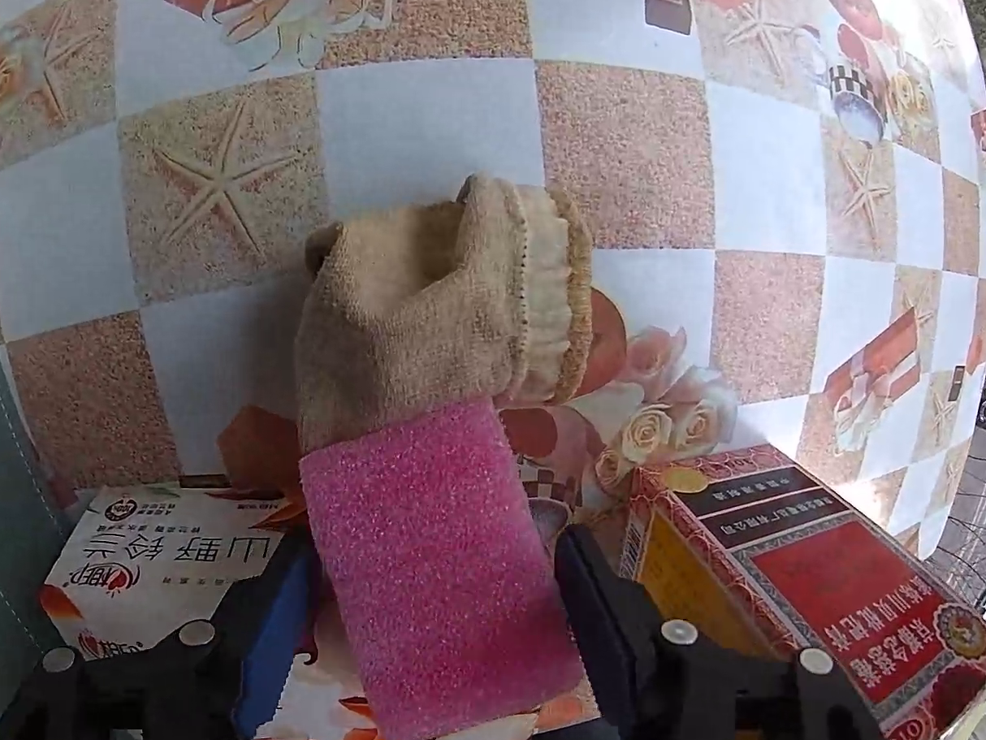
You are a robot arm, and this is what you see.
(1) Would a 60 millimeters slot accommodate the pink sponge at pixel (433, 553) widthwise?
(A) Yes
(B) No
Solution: A
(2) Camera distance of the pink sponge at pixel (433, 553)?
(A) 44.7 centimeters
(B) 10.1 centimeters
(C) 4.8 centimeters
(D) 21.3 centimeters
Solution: B
